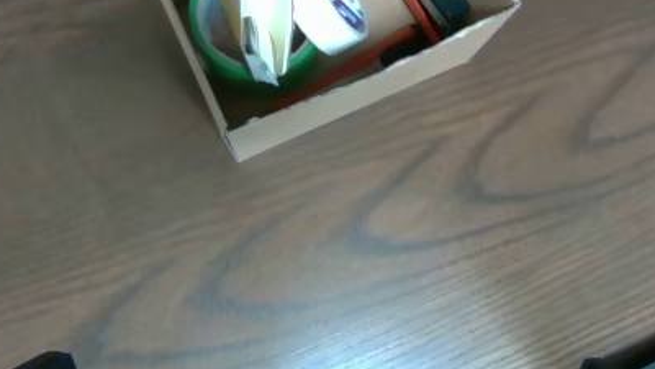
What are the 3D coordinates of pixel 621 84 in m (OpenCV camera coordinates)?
(0.231, -0.079, 0.420)

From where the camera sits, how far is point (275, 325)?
14.78 inches

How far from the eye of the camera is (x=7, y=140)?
1.241 feet

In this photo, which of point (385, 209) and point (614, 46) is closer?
point (385, 209)

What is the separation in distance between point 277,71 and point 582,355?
29.9cm

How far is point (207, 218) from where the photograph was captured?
38.2 cm

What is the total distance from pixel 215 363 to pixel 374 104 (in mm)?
220

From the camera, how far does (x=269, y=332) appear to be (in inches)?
14.74

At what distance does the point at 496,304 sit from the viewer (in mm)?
389

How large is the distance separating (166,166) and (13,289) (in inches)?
5.32

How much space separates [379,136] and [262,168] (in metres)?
0.09

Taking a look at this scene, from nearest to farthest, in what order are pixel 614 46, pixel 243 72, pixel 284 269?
pixel 243 72 < pixel 284 269 < pixel 614 46

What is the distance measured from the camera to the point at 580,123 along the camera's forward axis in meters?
0.41

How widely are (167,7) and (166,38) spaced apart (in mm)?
102

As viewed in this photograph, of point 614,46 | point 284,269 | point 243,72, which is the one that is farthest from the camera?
point 614,46

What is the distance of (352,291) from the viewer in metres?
0.38

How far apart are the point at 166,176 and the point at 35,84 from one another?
118 mm

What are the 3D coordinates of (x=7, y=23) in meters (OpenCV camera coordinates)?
(-0.237, -0.119, 0.390)

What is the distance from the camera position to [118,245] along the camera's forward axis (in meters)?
0.38

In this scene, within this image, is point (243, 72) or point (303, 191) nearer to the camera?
point (243, 72)

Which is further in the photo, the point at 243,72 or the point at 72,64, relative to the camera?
the point at 72,64

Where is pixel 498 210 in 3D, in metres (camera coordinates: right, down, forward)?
(0.128, 0.020, 0.399)

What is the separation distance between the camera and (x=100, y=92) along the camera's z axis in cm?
38.8
